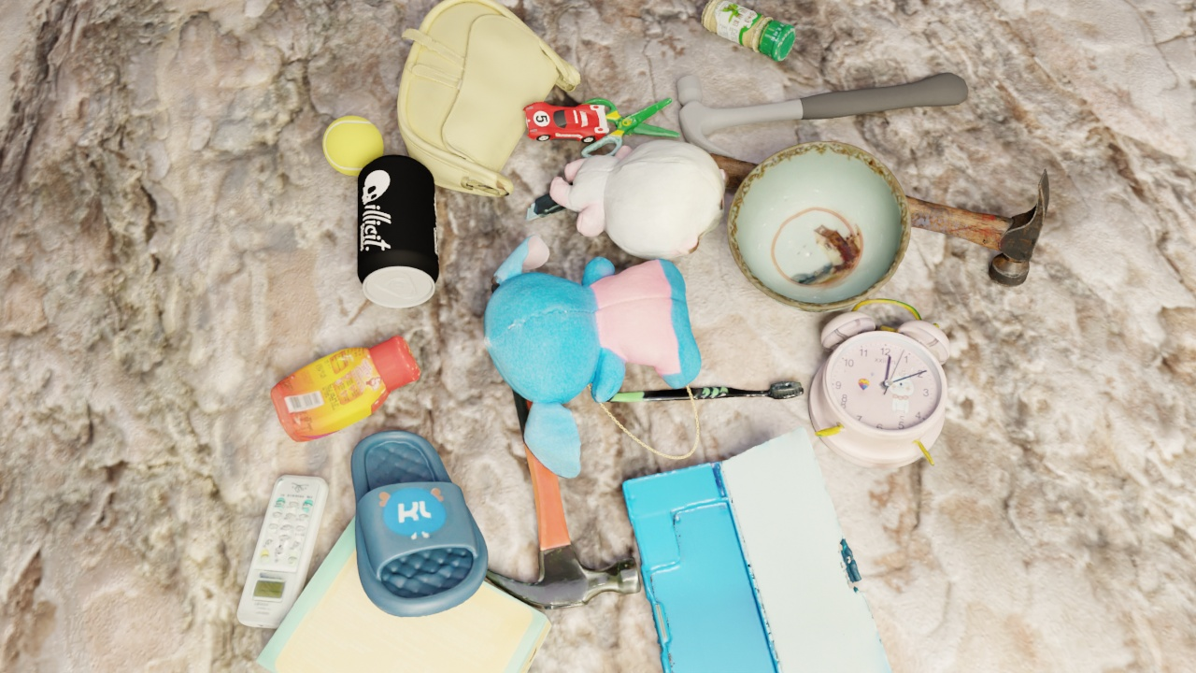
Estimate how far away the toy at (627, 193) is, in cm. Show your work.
Edge pixels: (549, 192), (725, 192)
True span ≈ 17.7 cm
Span in pixels = 725 - 549 = 176 px
Focal length ≈ 860 px
Distance = focal length * true span / span in pixels = 860 * 17.7 / 176 = 86.5 cm
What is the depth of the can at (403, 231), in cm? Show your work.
Edge pixels: (398, 154), (397, 308)
True span ≈ 15.7 cm
Span in pixels = sqrt((398 - 397)^2 + (308 - 154)^2) = 154 px
Distance = focal length * true span / span in pixels = 860 * 15.7 / 154 = 87.7 cm
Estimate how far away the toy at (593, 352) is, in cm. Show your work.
Edge pixels: (546, 244), (547, 469)
True span ≈ 19.9 cm
Span in pixels = sqrt((547 - 546)^2 + (469 - 244)^2) = 225 px
Distance = focal length * true span / span in pixels = 860 * 19.9 / 225 = 76.1 cm
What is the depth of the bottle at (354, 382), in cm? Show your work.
Edge pixels: (279, 420), (411, 353)
True span ≈ 14.1 cm
Span in pixels = sqrt((411 - 279)^2 + (420 - 353)^2) = 148 px
Distance = focal length * true span / span in pixels = 860 * 14.1 / 148 = 81.9 cm
